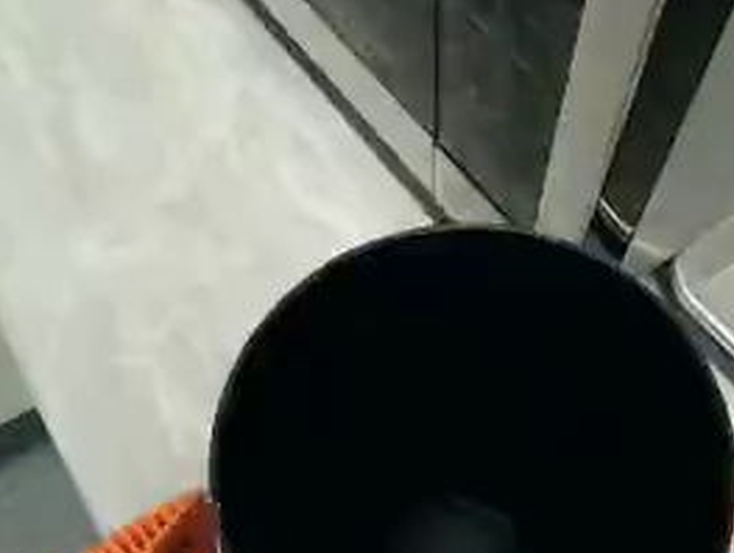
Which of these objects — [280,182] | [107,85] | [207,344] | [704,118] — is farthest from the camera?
[107,85]

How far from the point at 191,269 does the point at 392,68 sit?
141 mm

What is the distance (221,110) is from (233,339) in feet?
0.48

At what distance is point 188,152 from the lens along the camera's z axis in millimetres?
396

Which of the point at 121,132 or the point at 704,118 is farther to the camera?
the point at 121,132

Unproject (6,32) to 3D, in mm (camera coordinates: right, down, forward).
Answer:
(-212, -143, 456)

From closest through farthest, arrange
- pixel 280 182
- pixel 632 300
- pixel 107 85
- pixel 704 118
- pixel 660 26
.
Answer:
pixel 632 300 → pixel 660 26 → pixel 704 118 → pixel 280 182 → pixel 107 85

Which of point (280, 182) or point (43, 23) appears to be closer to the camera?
point (280, 182)

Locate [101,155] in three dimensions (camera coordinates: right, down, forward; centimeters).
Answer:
(-14.1, -6.3, 39.9)

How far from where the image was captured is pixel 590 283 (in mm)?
131

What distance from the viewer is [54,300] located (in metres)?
0.35

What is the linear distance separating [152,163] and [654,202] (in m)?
0.27

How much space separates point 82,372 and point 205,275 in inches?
2.83

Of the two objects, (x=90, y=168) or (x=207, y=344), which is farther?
(x=90, y=168)

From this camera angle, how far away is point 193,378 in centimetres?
32.3

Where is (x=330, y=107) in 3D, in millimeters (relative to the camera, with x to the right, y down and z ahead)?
(-19, -94, 405)

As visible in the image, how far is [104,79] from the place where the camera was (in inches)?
16.91

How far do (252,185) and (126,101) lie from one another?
0.10 metres

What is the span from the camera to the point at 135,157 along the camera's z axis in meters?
0.40

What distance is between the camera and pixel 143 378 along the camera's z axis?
326 millimetres

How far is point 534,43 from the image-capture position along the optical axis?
201 millimetres

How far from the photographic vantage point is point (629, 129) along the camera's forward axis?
185 millimetres

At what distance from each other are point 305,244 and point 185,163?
8.7 cm
